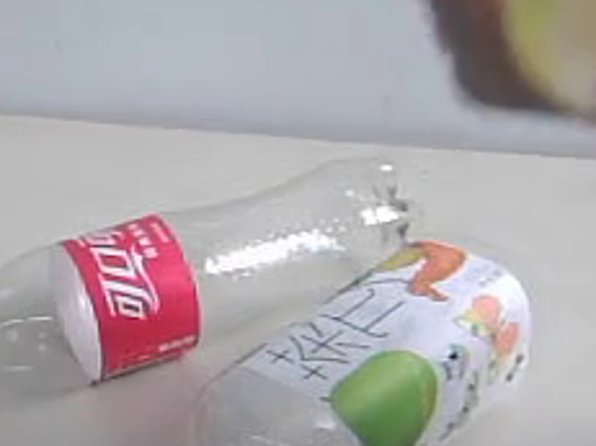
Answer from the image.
Teleop here, how wide is the red label at (132, 266) so I can set the jaws? A rough figure will do.

Approximately 0.04 m

Depth to the red label at (132, 266), please. A rough figure will do.

Approximately 0.54 m

